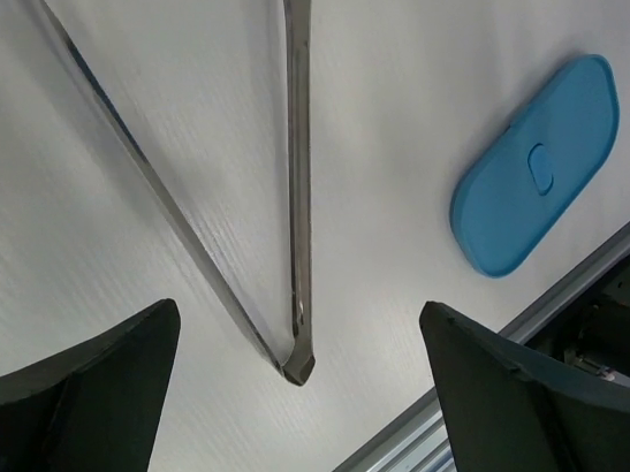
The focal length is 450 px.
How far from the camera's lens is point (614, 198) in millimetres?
430

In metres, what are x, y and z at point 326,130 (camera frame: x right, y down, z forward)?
(0.006, -0.059, 0.256)

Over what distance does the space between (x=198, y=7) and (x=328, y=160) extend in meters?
0.10

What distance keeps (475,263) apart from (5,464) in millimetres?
319

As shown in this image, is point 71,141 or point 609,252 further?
point 609,252

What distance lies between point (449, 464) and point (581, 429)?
0.40 meters

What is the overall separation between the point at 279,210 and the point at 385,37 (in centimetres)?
11.6

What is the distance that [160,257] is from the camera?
0.745 ft

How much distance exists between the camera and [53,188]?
196 mm

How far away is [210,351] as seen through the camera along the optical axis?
0.835ft

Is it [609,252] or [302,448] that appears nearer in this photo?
[302,448]

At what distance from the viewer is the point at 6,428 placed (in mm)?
61

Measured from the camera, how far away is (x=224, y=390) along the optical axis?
0.27 metres

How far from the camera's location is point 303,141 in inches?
9.85

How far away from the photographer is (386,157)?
0.28 metres

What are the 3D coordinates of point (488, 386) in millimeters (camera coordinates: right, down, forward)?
(39, 33, 98)

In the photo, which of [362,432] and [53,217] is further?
[362,432]

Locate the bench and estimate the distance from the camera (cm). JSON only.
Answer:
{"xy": [400, 68], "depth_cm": 27.1}
